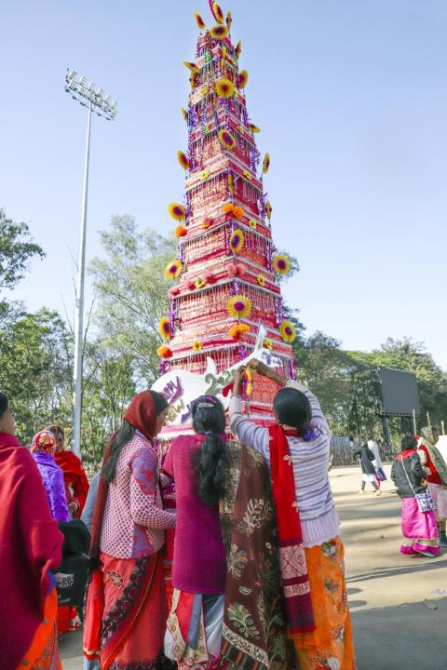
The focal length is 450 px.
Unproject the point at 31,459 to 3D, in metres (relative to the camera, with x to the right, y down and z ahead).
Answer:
(-0.77, 0.50, 1.79)

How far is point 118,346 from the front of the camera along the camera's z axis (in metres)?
23.0

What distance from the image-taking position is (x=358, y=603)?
3986 mm

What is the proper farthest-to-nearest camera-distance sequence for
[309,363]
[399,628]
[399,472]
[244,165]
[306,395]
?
1. [309,363]
2. [244,165]
3. [399,472]
4. [399,628]
5. [306,395]

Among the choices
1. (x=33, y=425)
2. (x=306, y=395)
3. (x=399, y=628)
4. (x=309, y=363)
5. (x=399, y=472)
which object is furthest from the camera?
(x=309, y=363)

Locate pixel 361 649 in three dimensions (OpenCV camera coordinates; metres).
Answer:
(0.91, 2.08, 2.96)

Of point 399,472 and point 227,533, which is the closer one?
point 227,533

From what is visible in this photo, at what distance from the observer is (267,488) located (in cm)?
223

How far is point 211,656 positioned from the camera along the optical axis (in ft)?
6.57

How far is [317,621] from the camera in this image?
2.20m

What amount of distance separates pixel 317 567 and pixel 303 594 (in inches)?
8.1

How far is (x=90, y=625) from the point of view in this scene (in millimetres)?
2336

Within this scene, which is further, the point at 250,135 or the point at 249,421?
the point at 250,135

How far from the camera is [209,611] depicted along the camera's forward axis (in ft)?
6.78

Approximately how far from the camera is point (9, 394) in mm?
18281

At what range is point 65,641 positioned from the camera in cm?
357

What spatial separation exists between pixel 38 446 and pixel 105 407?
2504 cm

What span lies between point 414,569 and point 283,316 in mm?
9515

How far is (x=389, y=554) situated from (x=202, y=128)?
12.6m

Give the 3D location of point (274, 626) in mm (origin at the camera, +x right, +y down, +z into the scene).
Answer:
(240, 1380, 2123)

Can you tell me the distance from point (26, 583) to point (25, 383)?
64.4 feet

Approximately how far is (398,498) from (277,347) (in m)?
4.94

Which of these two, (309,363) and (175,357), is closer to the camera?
(175,357)
